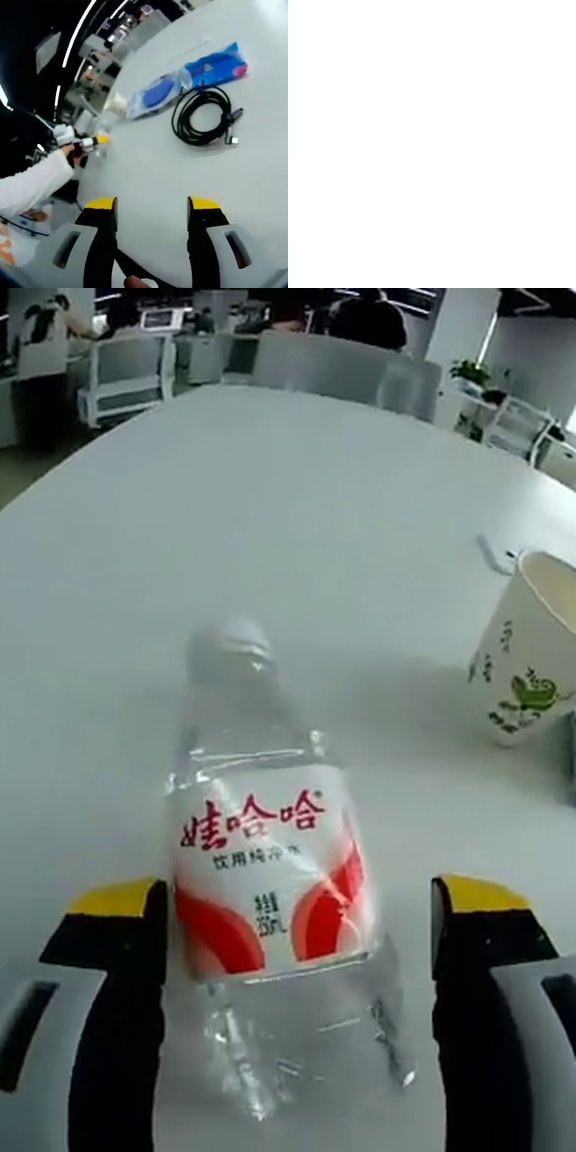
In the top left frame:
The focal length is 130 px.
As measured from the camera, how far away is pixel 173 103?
10.68 inches

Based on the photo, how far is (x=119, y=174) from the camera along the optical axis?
0.337 m

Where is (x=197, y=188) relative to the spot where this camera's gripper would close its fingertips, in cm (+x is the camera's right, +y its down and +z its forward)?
(5.9, 1.3, 3.5)

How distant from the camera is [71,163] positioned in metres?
0.365

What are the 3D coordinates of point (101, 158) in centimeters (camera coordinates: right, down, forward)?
(-17.1, 5.9, 48.6)

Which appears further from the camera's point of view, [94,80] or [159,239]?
[94,80]

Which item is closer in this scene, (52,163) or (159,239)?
(159,239)

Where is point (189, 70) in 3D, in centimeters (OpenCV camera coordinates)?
(9.4, -15.4, 22.3)

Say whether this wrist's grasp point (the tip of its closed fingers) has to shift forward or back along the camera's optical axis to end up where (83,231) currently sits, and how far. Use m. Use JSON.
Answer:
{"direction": "back", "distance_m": 0.079}

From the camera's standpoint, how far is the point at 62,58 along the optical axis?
2841 mm

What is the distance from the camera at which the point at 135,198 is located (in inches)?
9.94

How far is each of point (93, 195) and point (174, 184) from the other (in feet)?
1.161

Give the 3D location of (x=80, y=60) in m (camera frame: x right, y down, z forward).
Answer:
(-2.101, -2.668, 3.113)

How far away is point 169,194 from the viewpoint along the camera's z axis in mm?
196

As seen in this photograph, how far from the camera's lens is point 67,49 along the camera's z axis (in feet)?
8.860

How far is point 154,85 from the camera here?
0.350 metres

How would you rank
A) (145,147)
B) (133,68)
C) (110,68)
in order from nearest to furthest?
(145,147)
(133,68)
(110,68)

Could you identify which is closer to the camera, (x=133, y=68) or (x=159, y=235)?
(x=159, y=235)

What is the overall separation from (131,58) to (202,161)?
971mm

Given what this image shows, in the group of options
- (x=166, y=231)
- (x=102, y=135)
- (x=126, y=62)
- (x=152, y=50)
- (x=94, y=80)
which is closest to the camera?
(x=166, y=231)

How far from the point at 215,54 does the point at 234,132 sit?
0.544 feet

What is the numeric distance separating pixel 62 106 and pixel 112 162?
4.775m

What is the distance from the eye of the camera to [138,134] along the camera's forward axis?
0.334 m

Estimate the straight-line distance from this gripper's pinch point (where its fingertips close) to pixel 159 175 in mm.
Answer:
100

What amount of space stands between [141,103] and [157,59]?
24.6 cm

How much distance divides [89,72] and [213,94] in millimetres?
4445

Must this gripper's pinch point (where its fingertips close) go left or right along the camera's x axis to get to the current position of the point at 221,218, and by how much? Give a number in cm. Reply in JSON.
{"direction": "right", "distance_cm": 3.3}
